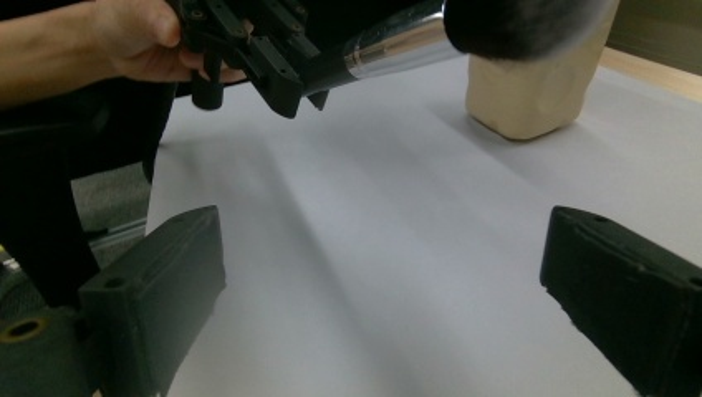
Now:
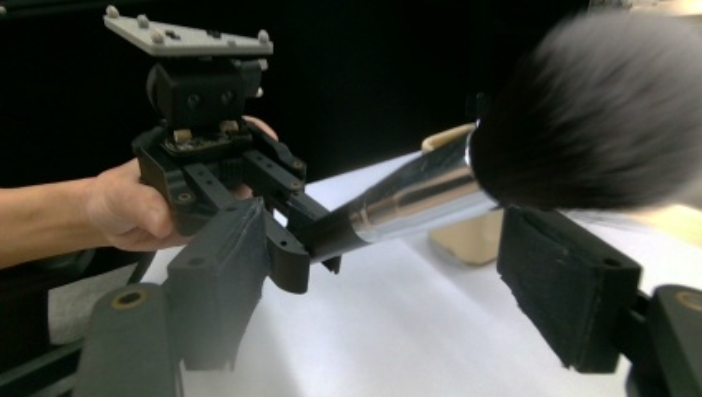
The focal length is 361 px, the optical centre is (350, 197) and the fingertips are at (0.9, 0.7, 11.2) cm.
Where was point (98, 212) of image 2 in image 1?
[106, 28]
